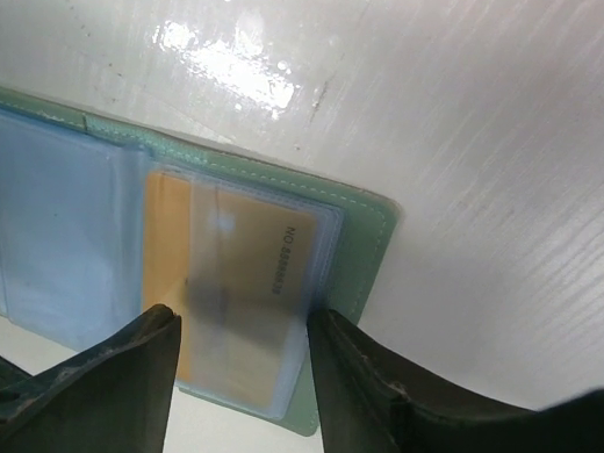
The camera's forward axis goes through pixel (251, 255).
Estimate the gold credit card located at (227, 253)'s position minus the fingertip point, component-wise along the camera axes x right, y down, z forward, in cm.

(-0.5, -1.9, -0.1)

